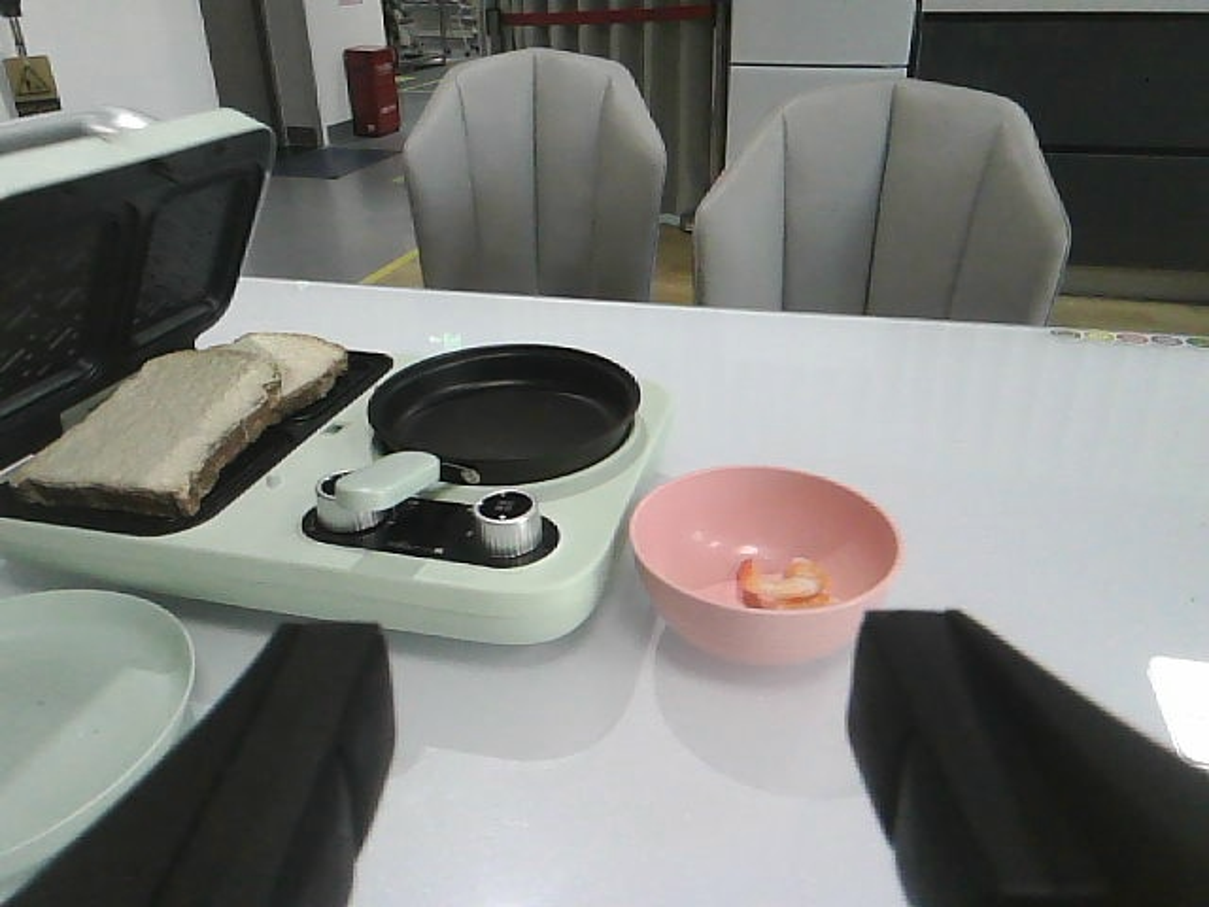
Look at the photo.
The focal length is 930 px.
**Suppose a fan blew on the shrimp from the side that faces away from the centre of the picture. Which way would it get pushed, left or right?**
left

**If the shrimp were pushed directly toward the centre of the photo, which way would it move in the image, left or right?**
left

